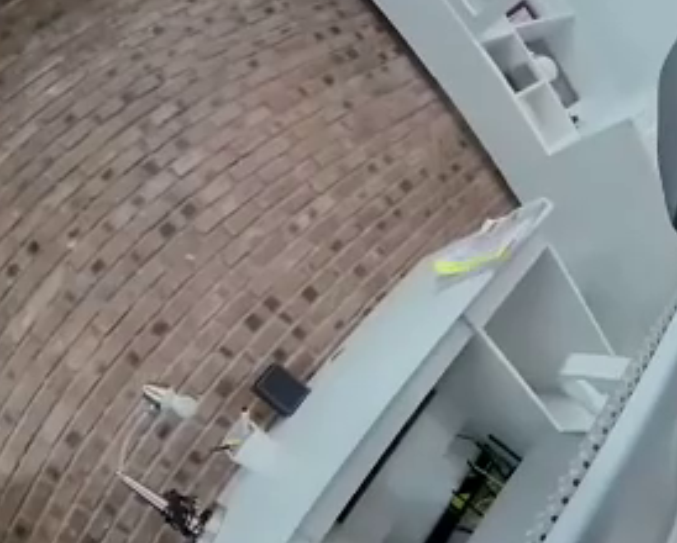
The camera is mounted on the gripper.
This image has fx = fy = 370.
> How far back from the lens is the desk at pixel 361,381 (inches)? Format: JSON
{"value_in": 30.4}
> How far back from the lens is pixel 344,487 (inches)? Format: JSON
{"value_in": 22.6}
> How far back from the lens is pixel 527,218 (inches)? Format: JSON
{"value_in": 30.0}
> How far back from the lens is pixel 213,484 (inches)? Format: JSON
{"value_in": 39.9}
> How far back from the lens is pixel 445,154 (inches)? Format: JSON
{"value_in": 61.4}
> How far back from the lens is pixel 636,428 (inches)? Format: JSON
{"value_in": 3.0}
